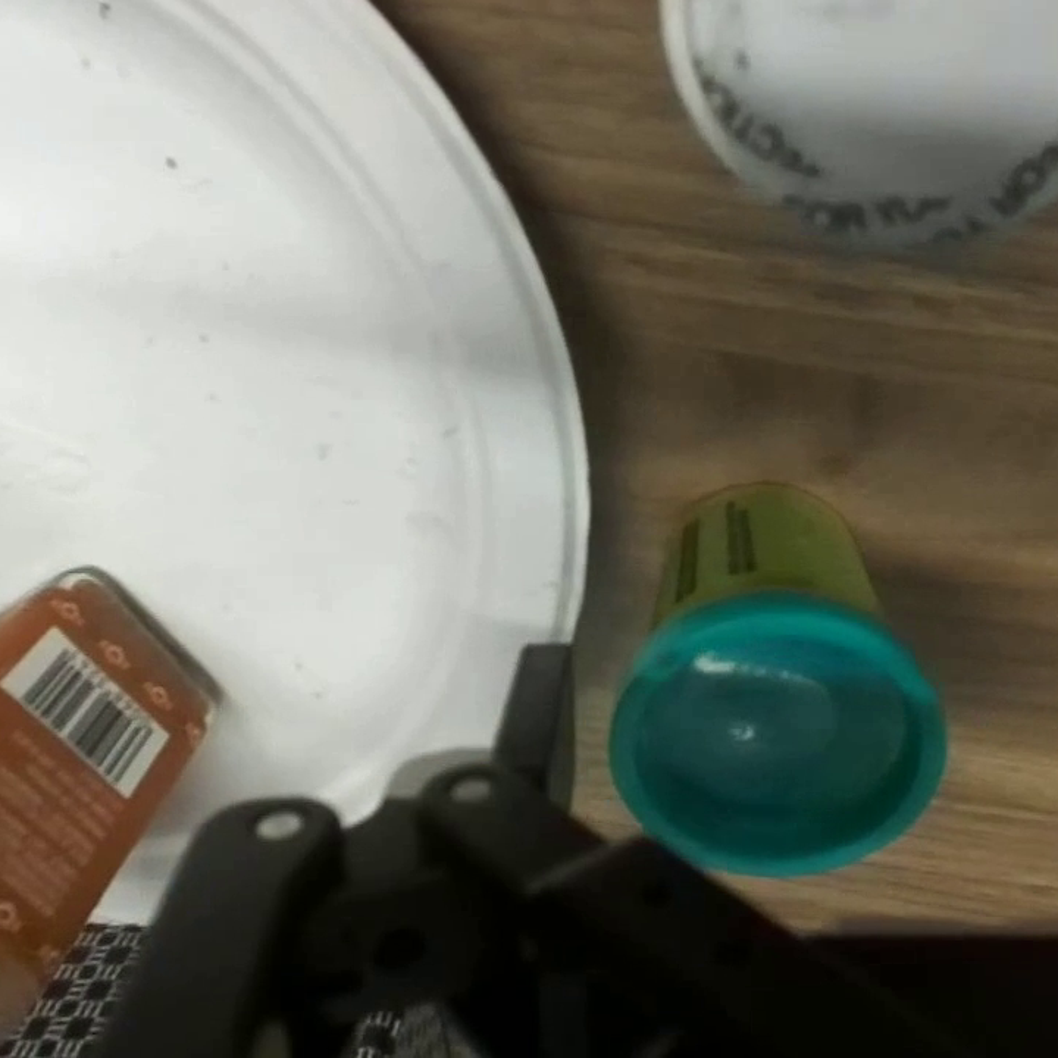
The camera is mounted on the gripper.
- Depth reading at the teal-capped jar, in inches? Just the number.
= 6.4
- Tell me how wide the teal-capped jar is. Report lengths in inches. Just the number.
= 1.9
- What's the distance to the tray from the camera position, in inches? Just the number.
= 7.3
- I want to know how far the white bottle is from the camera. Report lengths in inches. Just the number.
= 3.6
